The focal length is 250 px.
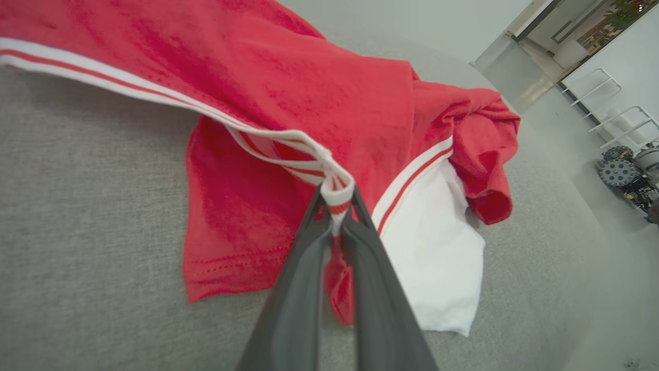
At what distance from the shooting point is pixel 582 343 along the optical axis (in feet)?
0.752

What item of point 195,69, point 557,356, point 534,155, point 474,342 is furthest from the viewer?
point 534,155

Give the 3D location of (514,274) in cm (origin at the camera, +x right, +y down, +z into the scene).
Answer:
(16.1, 8.5, 21.5)

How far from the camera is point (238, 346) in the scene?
0.106 metres

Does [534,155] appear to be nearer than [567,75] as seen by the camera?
Yes

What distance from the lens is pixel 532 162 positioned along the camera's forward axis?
36.0 centimetres

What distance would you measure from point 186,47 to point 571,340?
0.389 metres

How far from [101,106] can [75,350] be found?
0.370 feet

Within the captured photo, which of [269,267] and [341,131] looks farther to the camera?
[341,131]

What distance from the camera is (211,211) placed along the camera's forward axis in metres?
0.124

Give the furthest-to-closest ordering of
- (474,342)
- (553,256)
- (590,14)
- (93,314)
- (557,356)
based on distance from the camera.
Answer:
(590,14)
(553,256)
(557,356)
(474,342)
(93,314)

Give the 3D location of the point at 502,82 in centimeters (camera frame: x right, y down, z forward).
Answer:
(155.1, -85.8, 222.1)

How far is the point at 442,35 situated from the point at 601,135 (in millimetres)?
3126

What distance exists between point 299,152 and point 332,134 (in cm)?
3.2

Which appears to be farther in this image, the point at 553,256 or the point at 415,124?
the point at 553,256

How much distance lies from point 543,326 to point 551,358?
2.5 cm

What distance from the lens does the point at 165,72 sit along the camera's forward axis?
5.31 inches

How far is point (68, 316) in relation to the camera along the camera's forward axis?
0.284ft

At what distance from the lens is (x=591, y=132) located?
258.0 cm

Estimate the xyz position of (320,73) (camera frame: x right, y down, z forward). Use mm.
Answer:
(-6, -66, 160)

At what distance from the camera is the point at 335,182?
0.332 feet

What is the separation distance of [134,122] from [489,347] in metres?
0.265

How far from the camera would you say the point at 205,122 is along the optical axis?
0.146 metres
